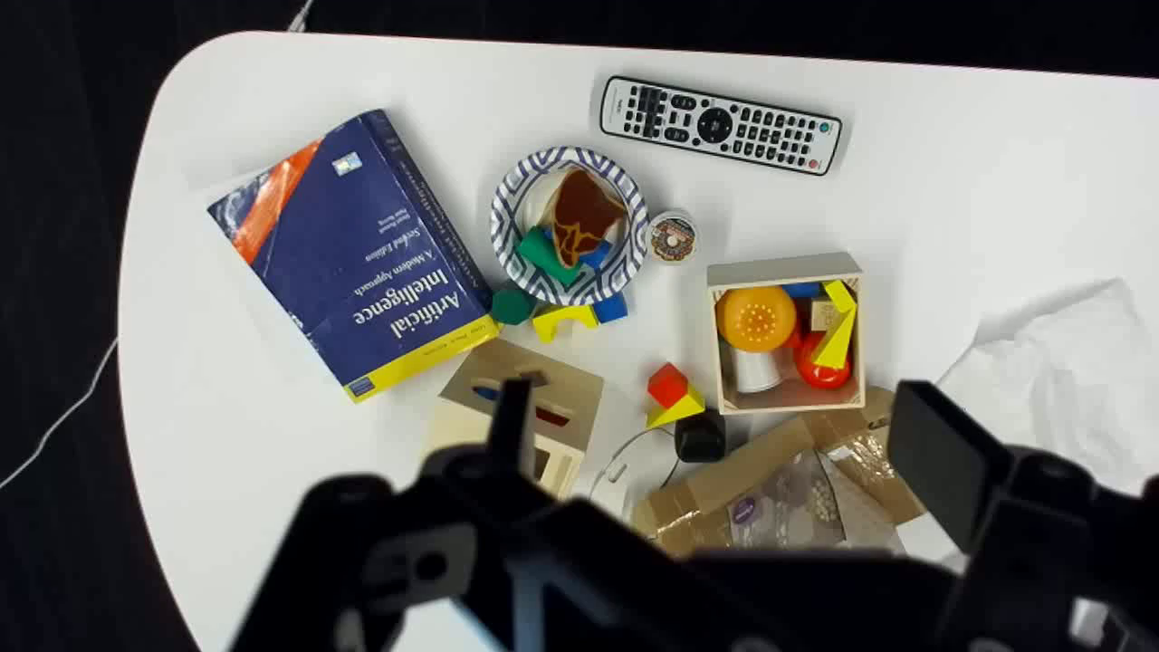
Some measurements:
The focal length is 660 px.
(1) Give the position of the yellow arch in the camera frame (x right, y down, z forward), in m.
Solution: [-0.031, -0.013, 0.661]
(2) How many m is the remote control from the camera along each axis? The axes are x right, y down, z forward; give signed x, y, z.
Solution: [0.119, -0.177, 0.579]
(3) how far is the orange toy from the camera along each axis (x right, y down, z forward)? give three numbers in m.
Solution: [0.160, -0.009, 0.606]
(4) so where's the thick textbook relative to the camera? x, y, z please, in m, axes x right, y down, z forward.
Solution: [-0.219, -0.065, 0.643]
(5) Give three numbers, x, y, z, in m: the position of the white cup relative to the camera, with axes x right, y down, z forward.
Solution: [0.168, 0.041, 0.647]
